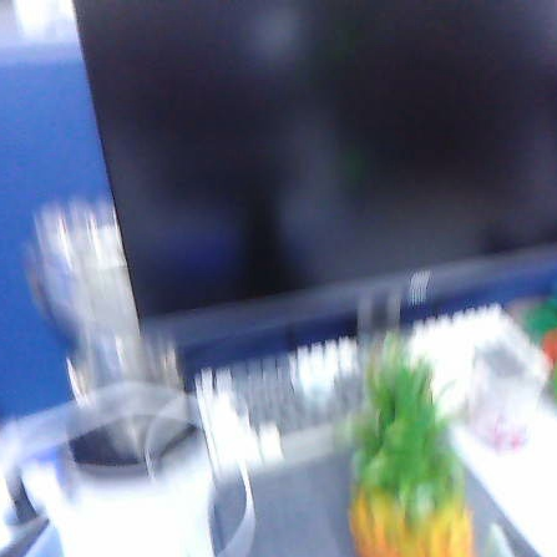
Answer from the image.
the pineapple at <410, 516> separation from fingertips: 13.5 in
